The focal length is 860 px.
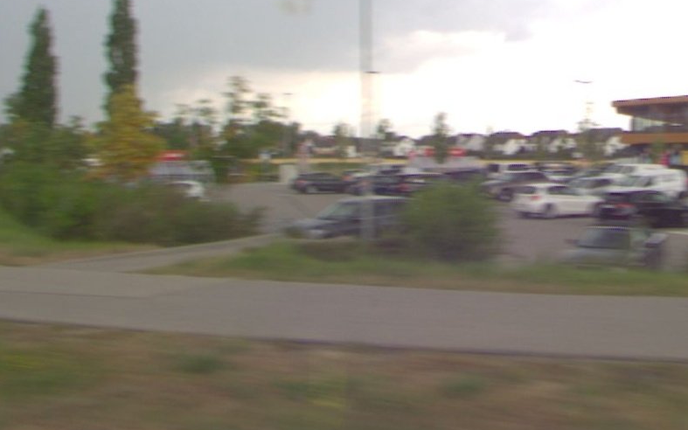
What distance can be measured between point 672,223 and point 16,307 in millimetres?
26284

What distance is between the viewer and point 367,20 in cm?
2259

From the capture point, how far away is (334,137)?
2583 inches

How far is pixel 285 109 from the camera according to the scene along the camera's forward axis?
22392mm

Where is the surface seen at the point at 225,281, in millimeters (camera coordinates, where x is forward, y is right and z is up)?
(11211, -1417, -795)

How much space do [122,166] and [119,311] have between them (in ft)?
82.9

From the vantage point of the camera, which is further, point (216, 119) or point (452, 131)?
point (452, 131)

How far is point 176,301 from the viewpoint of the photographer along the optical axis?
32.0 feet

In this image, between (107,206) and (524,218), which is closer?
(107,206)

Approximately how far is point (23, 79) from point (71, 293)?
8150 cm

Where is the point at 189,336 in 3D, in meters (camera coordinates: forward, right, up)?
(7.58, -1.25, -0.97)

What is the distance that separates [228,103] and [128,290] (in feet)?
39.1

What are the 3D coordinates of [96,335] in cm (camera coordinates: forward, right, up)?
(784, -204, -97)

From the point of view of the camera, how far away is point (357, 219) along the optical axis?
952 inches

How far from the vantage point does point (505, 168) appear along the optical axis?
69.7 metres

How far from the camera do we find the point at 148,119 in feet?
110

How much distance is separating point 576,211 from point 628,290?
90.2 feet

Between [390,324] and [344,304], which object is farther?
[344,304]

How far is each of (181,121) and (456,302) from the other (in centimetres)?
1396

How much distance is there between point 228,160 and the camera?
71.0 feet

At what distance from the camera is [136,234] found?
18461mm

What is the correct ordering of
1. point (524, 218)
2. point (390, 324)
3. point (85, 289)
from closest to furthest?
point (390, 324) → point (85, 289) → point (524, 218)

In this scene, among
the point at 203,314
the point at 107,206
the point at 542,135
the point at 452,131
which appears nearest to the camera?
the point at 203,314
